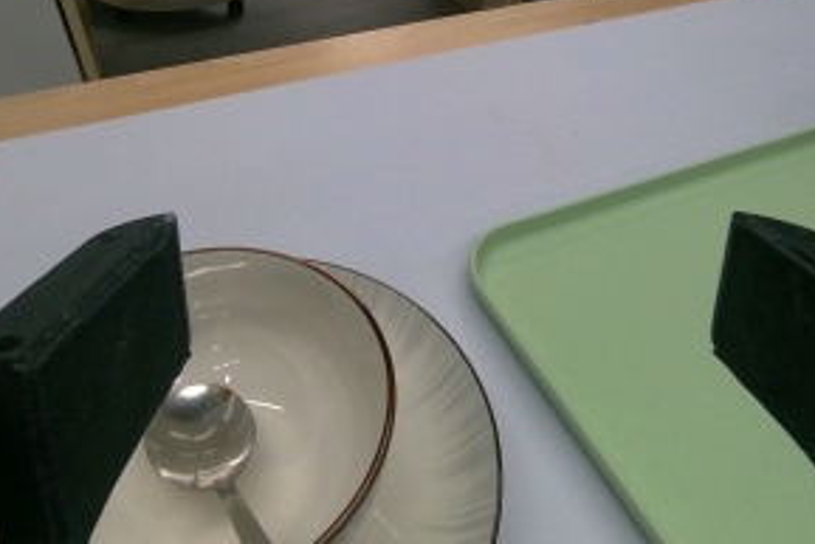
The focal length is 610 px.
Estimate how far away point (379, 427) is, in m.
0.178
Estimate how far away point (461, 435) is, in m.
0.223
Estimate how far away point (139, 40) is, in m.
1.680
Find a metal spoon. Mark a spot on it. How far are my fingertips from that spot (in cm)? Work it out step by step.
Where the fingertips would meet: at (439, 246), depth ≈ 11.4 cm
Metal spoon: at (204, 441), depth ≈ 21.4 cm
Forward = object depth − fingertip depth = 21.4 − 11.4 = 10.0 cm
Right of the fingertips ≈ -7.4 cm
Down from the fingertips ≈ 7.5 cm
Straight-line distance = √(forward² + right² + down²) = √(10.0² + (-7.4)² + 7.5²) = 14.5 cm
